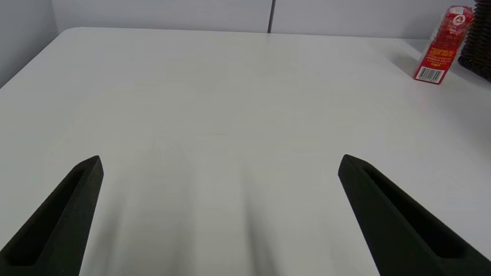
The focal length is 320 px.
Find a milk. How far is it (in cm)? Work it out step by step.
Pixel: (441, 46)
Edges: (433, 39), (458, 51)
Size in pixels = sqrt((458 - 433)^2 + (51 - 39)^2) = 28 px
Actual size: about 3.4 cm
Depth = focal length * actual size / size in pixels = 320 * 3.4 / 28 = 38.9 cm
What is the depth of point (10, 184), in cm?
26.3
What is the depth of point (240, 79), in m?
0.43
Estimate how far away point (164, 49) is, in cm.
50.7
